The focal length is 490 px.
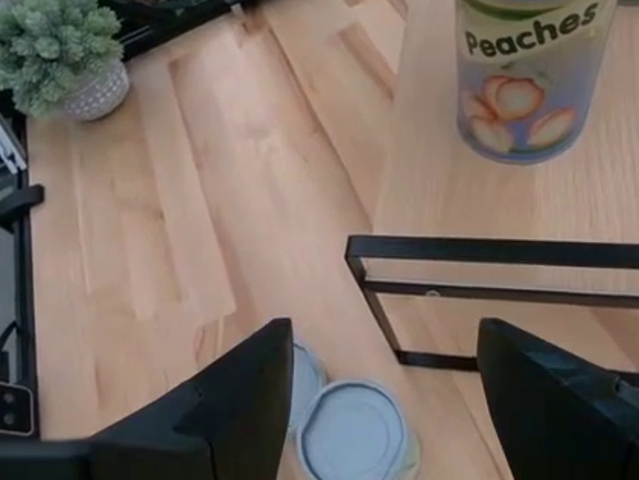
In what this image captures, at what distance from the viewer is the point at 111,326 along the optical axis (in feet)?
1.506

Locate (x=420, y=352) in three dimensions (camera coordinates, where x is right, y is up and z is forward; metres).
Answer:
(0.077, -0.085, 0.369)

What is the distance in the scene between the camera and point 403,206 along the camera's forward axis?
264 mm

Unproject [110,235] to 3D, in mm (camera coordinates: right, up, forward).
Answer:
(-213, 5, 516)

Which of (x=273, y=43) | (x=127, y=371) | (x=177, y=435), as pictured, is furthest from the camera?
(x=273, y=43)

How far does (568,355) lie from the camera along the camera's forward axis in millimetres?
83

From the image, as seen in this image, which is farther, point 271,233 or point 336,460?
point 271,233

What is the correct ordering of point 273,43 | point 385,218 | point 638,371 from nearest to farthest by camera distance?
point 385,218
point 638,371
point 273,43

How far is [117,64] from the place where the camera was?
0.583 meters

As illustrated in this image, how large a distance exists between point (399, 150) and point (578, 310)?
0.628 ft

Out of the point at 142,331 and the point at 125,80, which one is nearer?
the point at 142,331

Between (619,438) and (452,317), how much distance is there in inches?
12.90

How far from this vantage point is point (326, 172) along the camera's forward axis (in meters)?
0.480

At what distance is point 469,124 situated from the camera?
0.850ft

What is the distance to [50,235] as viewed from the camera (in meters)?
0.539

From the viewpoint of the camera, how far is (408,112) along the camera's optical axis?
29.6 centimetres

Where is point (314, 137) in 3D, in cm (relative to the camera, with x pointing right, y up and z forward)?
(-0.5, 10.3, 50.6)

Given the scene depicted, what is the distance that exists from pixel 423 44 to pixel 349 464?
263mm

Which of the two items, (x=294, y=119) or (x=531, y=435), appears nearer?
(x=531, y=435)

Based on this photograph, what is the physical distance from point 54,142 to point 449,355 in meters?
0.529

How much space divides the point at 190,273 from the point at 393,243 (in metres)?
0.292

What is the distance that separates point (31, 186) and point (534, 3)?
568 millimetres

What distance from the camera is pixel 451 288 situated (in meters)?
0.236
